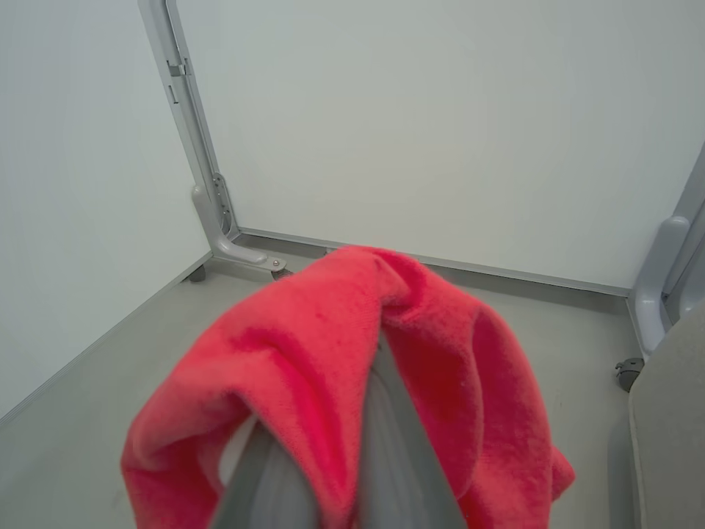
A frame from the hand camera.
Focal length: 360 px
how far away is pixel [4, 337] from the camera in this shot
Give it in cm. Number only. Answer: 50.3
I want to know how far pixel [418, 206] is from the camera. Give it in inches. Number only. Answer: 30.4
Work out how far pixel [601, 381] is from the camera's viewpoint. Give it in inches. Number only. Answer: 24.7
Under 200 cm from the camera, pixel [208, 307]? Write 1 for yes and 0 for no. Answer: 1
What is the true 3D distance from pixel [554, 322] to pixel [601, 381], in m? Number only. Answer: 0.145
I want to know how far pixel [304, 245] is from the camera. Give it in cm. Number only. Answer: 103.8
